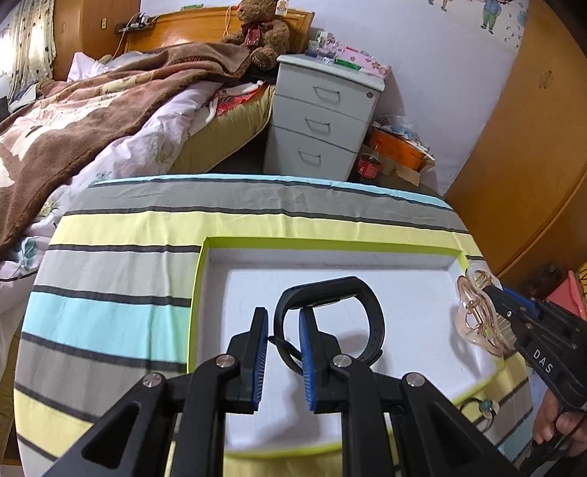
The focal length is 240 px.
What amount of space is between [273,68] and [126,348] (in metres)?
1.024

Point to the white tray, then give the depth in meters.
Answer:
(198, 296), 0.150 meters

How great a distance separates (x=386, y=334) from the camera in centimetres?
18.4

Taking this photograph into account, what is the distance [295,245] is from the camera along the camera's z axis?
19.5 centimetres

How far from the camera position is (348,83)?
28.20 inches

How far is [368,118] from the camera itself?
789 mm

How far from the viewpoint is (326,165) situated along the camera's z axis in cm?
98.7

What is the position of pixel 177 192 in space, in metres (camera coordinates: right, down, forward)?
(-0.128, -0.053, 0.244)

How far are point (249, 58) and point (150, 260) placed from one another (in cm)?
100.2

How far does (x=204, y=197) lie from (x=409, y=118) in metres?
1.267

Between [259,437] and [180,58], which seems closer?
[259,437]

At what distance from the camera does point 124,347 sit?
132 mm

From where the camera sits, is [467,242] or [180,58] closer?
[467,242]

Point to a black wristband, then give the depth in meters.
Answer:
(364, 296), 0.134 meters

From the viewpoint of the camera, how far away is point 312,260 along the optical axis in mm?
208

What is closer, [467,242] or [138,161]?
[467,242]

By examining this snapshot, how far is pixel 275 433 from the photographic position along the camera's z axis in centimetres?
12.0

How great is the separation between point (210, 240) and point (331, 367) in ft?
0.446

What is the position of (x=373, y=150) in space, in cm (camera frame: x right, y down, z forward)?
(37.4, -41.1, 102.5)
